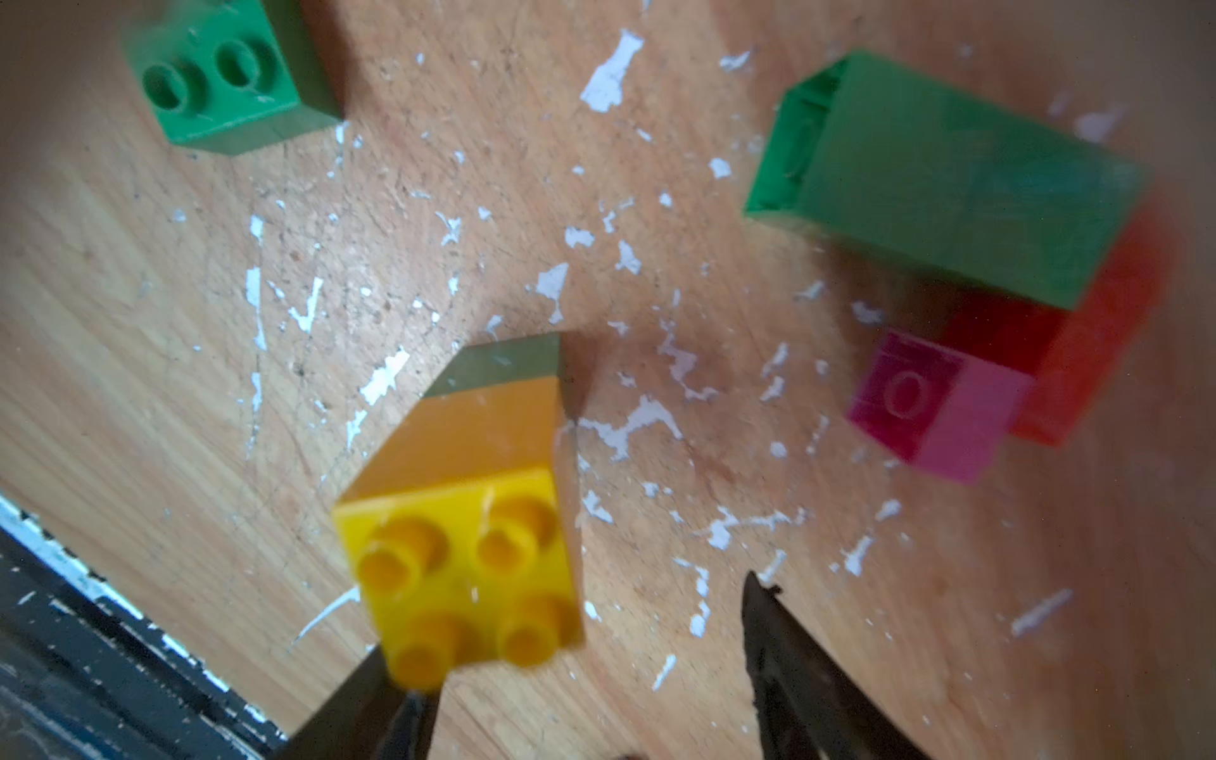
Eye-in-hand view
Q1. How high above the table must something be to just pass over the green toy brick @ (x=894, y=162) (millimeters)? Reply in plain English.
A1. It reaches 29 millimetres.

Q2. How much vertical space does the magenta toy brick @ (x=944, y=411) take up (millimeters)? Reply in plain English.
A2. I'd say 29 millimetres.

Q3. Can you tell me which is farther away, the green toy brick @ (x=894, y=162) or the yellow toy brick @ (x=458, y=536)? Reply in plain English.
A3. The green toy brick is the farther one.

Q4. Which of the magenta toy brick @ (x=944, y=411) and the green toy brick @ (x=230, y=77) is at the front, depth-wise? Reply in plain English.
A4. It's the green toy brick.

